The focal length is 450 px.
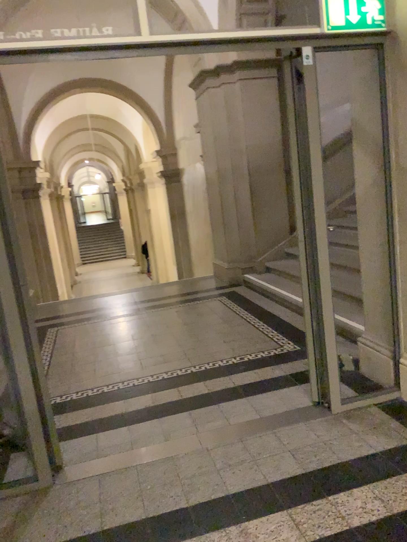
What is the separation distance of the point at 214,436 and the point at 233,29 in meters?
2.24

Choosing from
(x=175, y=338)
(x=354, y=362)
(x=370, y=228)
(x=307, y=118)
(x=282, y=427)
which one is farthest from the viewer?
(x=175, y=338)

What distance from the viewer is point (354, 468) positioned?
2.19 m

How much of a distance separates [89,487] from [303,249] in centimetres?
175

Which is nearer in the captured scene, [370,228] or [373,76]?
[373,76]

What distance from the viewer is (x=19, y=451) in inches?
98.0

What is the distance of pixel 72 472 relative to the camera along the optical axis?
8.09 ft

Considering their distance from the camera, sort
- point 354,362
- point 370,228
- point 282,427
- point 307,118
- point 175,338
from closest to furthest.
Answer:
point 307,118 < point 282,427 < point 370,228 < point 354,362 < point 175,338

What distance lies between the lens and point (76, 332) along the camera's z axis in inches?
195

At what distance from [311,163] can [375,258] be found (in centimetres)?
81

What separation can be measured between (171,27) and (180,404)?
2297 millimetres

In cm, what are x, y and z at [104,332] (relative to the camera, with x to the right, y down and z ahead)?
(-107, 73, 488)

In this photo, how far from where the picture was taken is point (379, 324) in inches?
118

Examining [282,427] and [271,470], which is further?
[282,427]

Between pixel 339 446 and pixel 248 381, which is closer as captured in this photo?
pixel 339 446

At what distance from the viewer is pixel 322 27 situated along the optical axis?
2.39m

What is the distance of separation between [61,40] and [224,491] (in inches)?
88.8

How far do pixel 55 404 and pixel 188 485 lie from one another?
145 cm

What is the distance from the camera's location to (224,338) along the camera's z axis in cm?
430

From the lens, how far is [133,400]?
10.6 feet

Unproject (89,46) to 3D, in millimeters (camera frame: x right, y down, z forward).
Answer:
(-536, -1032, 2127)

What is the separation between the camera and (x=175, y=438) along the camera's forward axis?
8.76 ft

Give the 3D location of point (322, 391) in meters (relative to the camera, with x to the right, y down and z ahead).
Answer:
(0.75, 0.80, 2.83)
